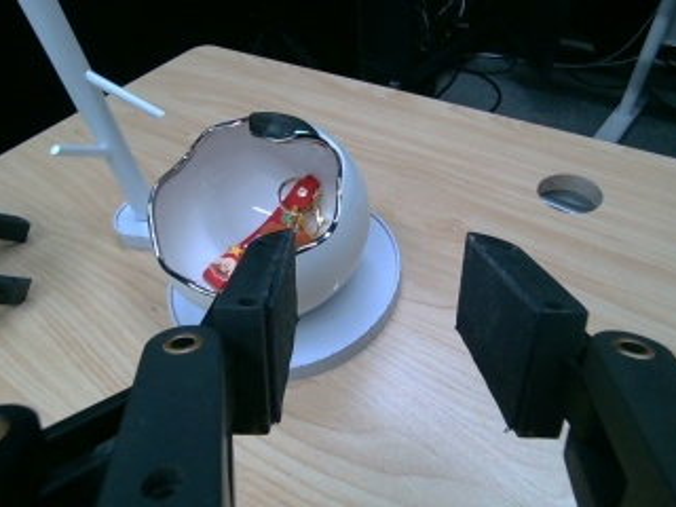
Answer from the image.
The spot at (442, 258) sits 34 cm from the camera.
The scene depth at the spot at (670, 34) is 129 cm.
From the camera's viewpoint, the farther of the spot at (440, 292) and the spot at (451, 136) is the spot at (451, 136).
The image puts the spot at (643, 309) at a depth of 29 cm.
